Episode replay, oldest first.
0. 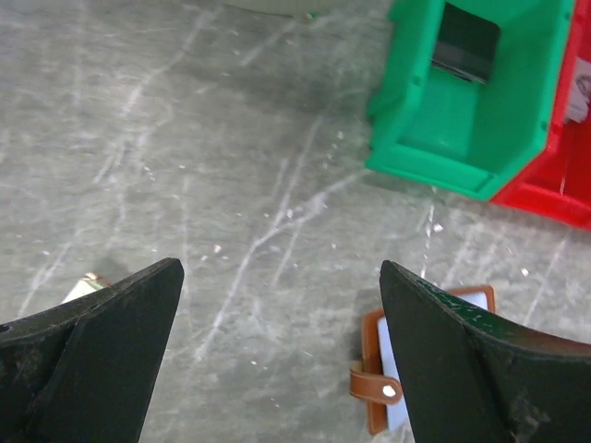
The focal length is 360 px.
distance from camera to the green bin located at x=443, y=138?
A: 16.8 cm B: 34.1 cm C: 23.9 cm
B
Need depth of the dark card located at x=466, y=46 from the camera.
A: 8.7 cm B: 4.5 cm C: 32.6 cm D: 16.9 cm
C
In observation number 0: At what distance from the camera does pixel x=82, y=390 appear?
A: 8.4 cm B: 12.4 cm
A
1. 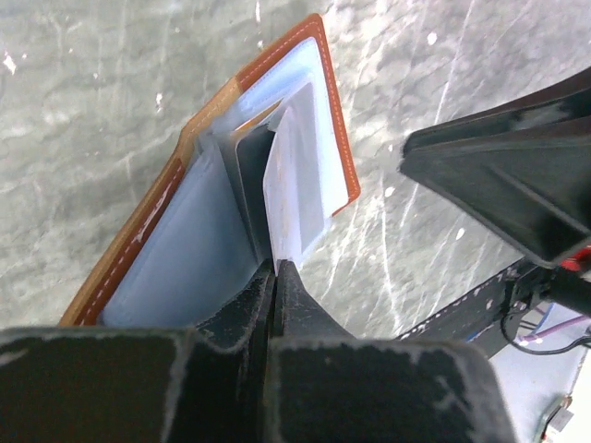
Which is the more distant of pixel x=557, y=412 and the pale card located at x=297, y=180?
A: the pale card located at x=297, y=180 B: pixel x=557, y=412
B
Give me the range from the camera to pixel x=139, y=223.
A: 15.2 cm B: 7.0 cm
A
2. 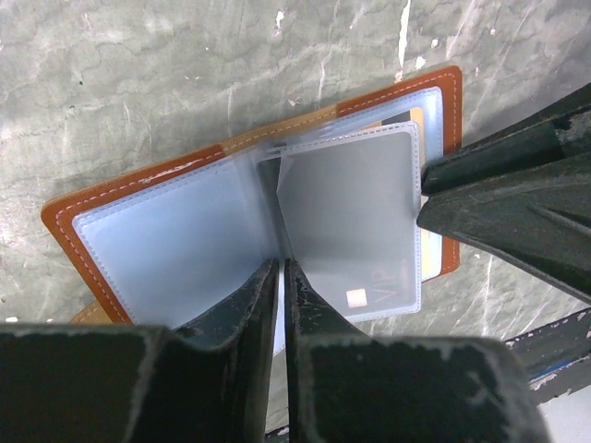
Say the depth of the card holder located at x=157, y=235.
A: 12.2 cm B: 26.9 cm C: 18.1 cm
A
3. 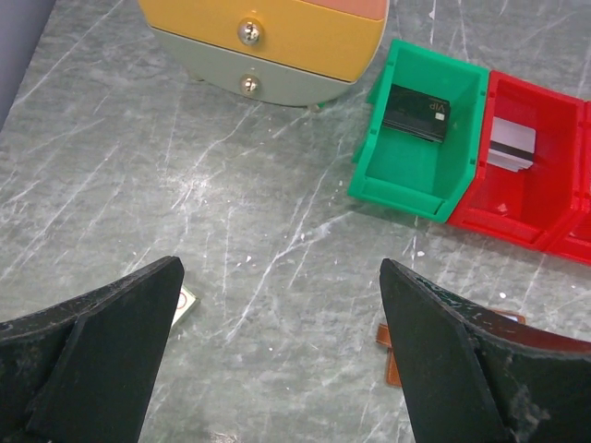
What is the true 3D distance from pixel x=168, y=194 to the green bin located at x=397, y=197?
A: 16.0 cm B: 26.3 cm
B
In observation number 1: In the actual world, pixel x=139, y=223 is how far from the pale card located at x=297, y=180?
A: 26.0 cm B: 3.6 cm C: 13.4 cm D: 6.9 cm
D
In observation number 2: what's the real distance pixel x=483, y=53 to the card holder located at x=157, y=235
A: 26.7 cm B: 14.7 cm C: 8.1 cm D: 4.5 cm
B
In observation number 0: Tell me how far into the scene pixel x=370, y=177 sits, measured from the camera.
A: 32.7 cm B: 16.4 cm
A
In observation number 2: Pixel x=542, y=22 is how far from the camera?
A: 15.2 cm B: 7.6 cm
A
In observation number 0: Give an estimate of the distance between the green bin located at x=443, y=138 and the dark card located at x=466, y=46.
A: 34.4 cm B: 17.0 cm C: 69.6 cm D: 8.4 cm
D
